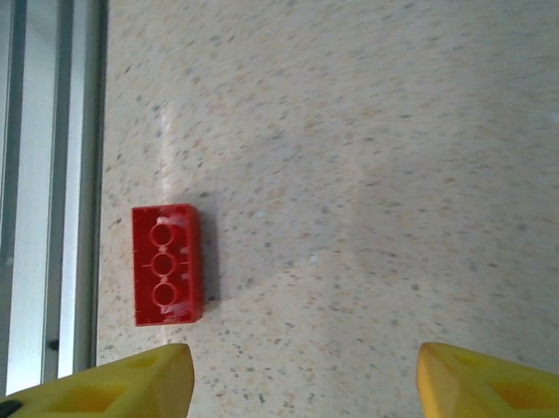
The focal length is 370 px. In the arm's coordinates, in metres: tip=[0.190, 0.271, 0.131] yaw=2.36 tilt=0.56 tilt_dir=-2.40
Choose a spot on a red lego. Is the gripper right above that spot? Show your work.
Red lego: at (166, 231)
Spot straight below the gripper: (298, 306)
Error right in the picture ≈ -0.071 m
Error up in the picture ≈ 0.043 m
Picture right, in the arm's axes = (cos(yaw), sin(yaw)) = (cos(2.36), sin(2.36)) = (-0.710, 0.704)
Picture up, in the arm's axes = (-sin(yaw), cos(yaw)) = (-0.704, -0.710)
Move = error right * picture right + error up * picture up = -0.071 * (-0.710, 0.704) + 0.043 * (-0.704, -0.710) = (0.020, -0.081) m
Goal = tip + move = (0.190, 0.271) + (0.020, -0.081) = (0.210, 0.190) m
Length of the move = sqrt(0.020^2 + (-0.081)^2) = 0.083 m
Lined up (within 0.02 m)? 0.083 >= 0.02, so no
